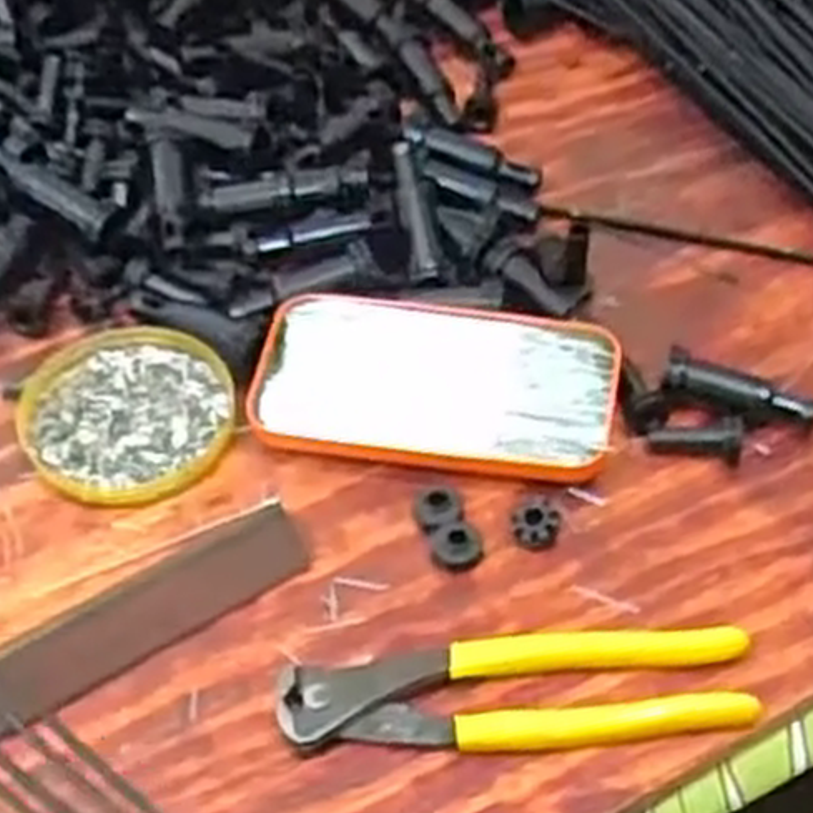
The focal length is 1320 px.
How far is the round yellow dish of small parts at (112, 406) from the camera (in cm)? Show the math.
Opposite edges: (14, 416), (238, 416)
Physical span across the line of sight: about 9.1 cm
Span in the image = 238 - 14 = 224 px
Distance = focal length * physical span / span in the image = 1320 * 9.1 / 224 = 53.6 cm
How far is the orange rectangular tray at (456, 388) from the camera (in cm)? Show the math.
Opposite edges: (255, 367), (617, 412)
Physical span across the line of sight: about 14.8 cm
Span in the image = sqrt((617 - 255)^2 + (412 - 367)^2) = 365 px
Distance = focal length * physical span / span in the image = 1320 * 14.8 / 365 = 53.5 cm
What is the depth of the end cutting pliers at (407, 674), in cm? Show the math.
Opposite edges: (277, 726), (746, 692)
Physical span across the line of sight: about 16.6 cm
Span in the image = sqrt((746 - 277)^2 + (726 - 692)^2) = 470 px
Distance = focal length * physical span / span in the image = 1320 * 16.6 / 470 = 46.6 cm
